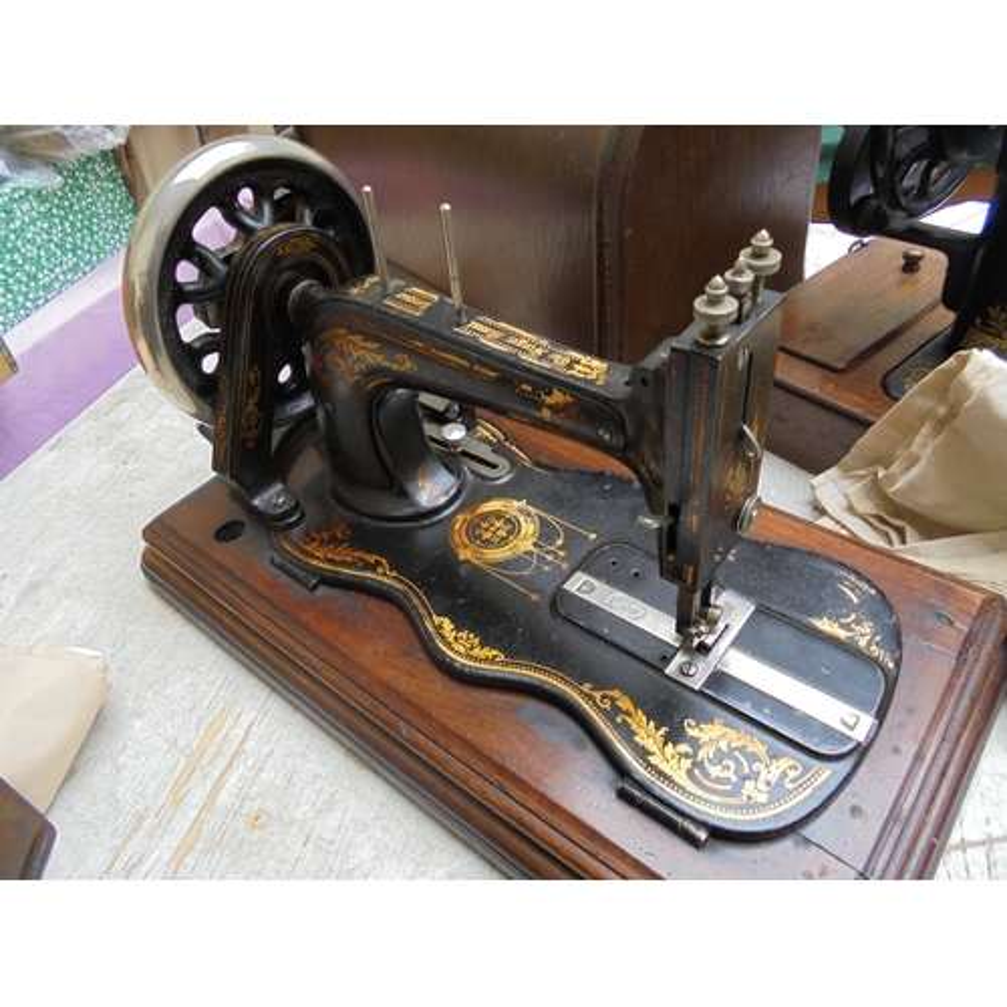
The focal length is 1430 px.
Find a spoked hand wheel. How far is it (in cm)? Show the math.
Location: (210, 250)
Edge pixels: (158, 385), (295, 141)
Apparent size = √((295 − 158)² + (385 − 141)²) = 280 px
Actual size ≈ 14.0 cm
Distance from the camera = focal length × actual size / apparent size = 1430 × 14.0 / 280 = 71.5 cm
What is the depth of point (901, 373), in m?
0.86
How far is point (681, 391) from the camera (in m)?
0.58
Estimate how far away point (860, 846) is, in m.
0.61
